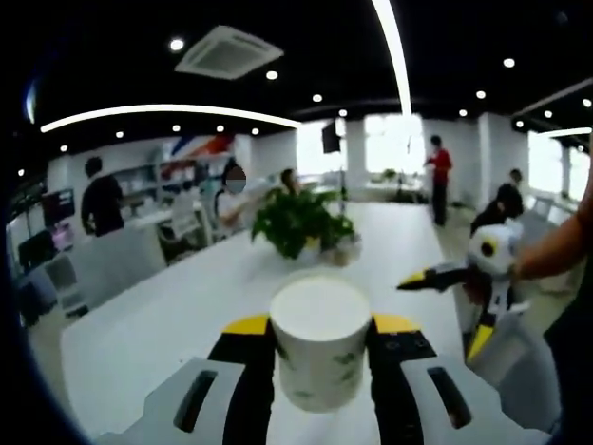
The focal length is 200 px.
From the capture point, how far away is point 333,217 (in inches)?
29.66

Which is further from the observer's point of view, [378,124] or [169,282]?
[378,124]

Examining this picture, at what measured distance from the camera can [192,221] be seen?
2.634 meters

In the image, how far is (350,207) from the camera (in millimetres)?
1768

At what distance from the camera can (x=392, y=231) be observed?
1.081 metres

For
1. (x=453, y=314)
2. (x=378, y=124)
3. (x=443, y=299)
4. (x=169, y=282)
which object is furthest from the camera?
(x=378, y=124)

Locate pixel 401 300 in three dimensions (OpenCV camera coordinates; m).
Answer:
(0.307, 0.232, 0.510)

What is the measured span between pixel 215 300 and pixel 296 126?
6.201 meters

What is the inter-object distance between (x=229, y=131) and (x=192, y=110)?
2.715 meters

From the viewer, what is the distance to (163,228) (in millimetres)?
2346

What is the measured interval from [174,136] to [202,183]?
1.576m

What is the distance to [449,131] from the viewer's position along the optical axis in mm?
3697

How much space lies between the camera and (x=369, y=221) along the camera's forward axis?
131.4cm

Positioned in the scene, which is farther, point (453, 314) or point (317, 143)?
point (317, 143)

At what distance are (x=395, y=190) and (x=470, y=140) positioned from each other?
325.2 cm

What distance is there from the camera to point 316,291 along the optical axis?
3.95 inches

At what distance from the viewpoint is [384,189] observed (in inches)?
119.04

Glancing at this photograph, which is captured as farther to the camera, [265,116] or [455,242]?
[265,116]

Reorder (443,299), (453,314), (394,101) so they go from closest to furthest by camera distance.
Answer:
1. (453,314)
2. (443,299)
3. (394,101)

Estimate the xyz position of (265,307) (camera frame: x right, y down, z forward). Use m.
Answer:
(-0.097, 0.254, 0.569)

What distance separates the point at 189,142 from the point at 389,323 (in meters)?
5.951

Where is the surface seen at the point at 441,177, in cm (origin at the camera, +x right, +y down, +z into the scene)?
(237.8, -78.1, 268.4)

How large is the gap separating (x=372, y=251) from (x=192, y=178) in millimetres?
5338
